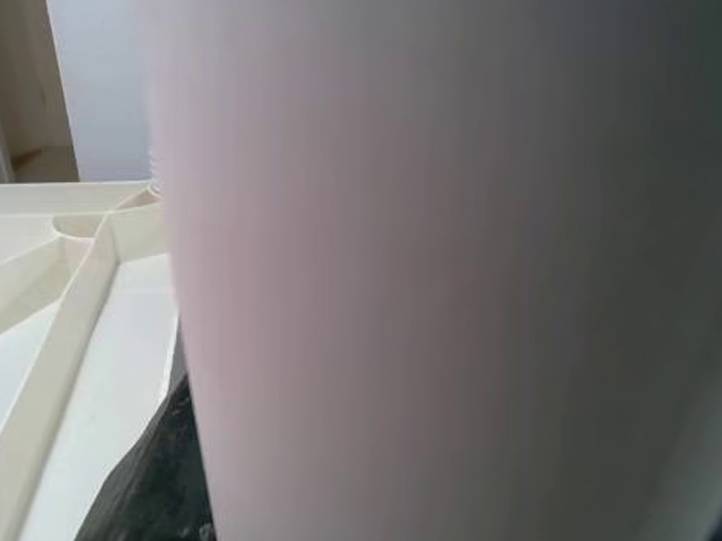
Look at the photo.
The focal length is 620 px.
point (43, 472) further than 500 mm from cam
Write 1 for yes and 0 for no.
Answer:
0
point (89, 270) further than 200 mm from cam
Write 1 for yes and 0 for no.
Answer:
1
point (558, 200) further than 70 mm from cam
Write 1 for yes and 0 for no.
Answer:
0
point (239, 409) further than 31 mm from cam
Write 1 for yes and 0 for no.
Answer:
1
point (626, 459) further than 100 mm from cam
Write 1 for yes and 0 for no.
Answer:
0
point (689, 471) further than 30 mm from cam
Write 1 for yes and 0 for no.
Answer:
1
